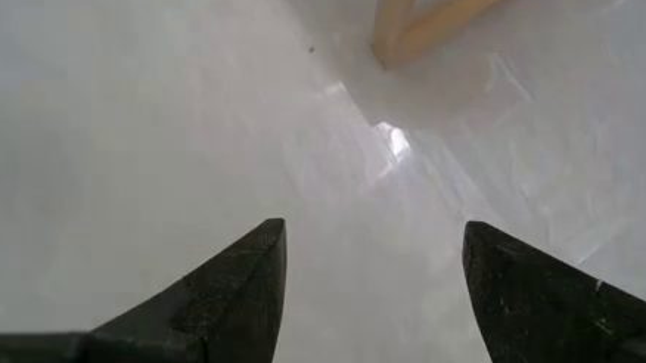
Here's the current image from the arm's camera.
**Question:** is the spot at (241, 281) nearer to camera compared to the spot at (342, 185)
Write 1 for yes and 0 for no.
**Answer:** 1

**Question:** is the spot at (154, 89) further away than 0.14 meters from cam
Write 1 for yes and 0 for no.
**Answer:** 1

**Question:** Please tell me the depth of the spot at (478, 105) as seen from the camera. A rough figure will do. Reply in plain English.
**Answer:** Roughly 0.31 meters.

**Question:** How far do you reckon the spot at (154, 89) is from the spot at (241, 281)? A rough figure will do. Reply in plain English.
**Answer:** approx 0.30 meters

**Question:** If I'm looking through this camera, how far away is the spot at (189, 33)? A rough figure will do. Reply in plain English.
**Answer:** It's roughly 0.34 meters from the lens.

